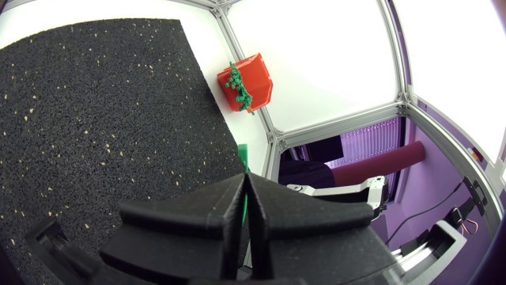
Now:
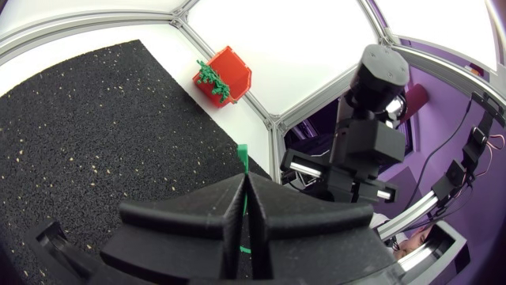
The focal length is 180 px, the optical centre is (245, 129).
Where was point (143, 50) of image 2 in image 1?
[180, 32]
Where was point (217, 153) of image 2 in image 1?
[221, 157]
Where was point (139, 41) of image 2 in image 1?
[179, 22]
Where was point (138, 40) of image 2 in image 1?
[178, 21]
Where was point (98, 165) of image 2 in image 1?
[112, 145]
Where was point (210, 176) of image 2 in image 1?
[211, 177]
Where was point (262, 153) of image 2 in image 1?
[257, 163]
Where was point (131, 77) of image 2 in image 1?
[163, 59]
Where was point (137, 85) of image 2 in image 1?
[166, 69]
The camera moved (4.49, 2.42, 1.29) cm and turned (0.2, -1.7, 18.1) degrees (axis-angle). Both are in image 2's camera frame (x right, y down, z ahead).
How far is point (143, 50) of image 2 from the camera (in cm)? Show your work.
Match in image 1: (180, 32)
Lens distortion: too large to triangulate
Depth ~ 37.6 cm
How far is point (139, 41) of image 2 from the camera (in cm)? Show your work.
Match in image 1: (179, 22)
Lens distortion: too large to triangulate
Depth ~ 37.6 cm
